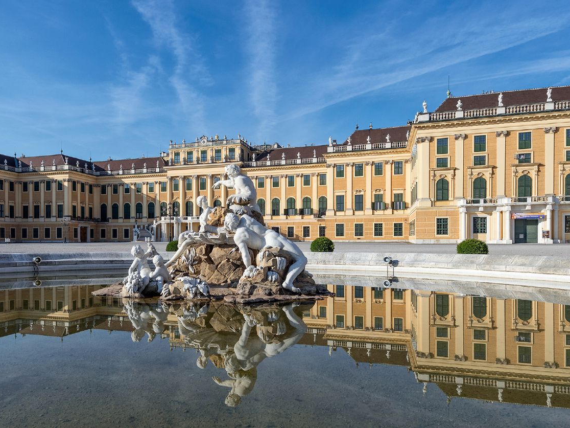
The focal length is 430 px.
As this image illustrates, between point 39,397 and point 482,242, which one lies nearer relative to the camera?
point 39,397

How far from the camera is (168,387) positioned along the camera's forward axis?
15.0 ft

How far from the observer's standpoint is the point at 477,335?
733cm

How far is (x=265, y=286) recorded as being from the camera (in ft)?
34.2

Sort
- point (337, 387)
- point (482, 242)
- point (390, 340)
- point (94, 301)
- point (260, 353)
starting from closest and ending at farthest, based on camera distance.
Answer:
point (337, 387) → point (260, 353) → point (390, 340) → point (94, 301) → point (482, 242)

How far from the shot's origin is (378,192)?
5332 cm

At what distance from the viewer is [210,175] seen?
59627 millimetres

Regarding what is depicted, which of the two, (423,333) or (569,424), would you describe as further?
(423,333)

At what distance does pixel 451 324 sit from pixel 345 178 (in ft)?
155

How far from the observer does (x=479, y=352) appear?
20.9 feet

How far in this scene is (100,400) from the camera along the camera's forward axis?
4.13 m

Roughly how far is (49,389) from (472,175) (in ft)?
137

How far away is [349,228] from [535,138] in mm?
21352

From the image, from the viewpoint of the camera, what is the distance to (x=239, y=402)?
424 cm

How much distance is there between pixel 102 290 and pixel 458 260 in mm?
12134

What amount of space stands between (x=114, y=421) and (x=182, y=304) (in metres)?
5.80

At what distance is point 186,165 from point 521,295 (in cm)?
5336

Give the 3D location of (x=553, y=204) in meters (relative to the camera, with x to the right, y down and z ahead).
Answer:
(22.15, -0.76, 38.87)

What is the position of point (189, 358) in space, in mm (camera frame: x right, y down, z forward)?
(-1271, 1916, 5599)

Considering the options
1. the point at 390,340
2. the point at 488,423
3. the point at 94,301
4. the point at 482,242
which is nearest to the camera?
the point at 488,423

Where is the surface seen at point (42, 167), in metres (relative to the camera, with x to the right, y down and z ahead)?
(-34.59, -6.55, 57.75)

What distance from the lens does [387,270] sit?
1670cm

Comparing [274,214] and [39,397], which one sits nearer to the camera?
[39,397]
